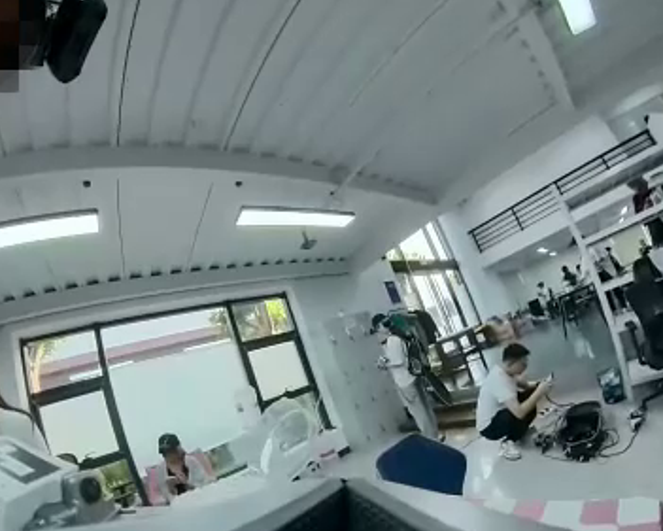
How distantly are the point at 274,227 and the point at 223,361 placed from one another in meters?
1.84

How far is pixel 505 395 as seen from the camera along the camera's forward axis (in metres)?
1.75

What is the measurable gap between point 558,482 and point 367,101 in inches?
116.07

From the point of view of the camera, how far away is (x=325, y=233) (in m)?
3.89

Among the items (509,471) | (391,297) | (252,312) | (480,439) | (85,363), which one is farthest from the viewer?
(391,297)

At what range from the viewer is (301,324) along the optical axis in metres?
4.17

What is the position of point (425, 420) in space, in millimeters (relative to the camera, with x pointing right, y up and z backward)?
(1036, -1647, -2665)

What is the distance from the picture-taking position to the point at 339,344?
143.26 inches

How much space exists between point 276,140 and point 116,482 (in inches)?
146.56

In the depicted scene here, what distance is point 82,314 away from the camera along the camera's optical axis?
2648mm

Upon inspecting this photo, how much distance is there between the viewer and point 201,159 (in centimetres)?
197.9

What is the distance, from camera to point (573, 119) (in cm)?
241.5

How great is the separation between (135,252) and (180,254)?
0.50 m

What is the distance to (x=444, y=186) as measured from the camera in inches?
142.55

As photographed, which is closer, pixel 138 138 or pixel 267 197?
pixel 138 138

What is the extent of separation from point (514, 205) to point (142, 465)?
9.59 meters

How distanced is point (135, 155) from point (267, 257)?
2381 millimetres

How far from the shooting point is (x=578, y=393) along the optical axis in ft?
7.11

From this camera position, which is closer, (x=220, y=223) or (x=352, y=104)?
(x=352, y=104)

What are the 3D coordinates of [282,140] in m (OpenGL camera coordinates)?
(-0.380, 0.981, -2.238)

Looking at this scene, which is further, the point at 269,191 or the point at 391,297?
the point at 391,297

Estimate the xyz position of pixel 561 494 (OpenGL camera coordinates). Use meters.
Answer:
(1.352, -1.231, -0.989)

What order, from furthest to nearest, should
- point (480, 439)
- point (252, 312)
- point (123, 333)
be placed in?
1. point (252, 312)
2. point (123, 333)
3. point (480, 439)
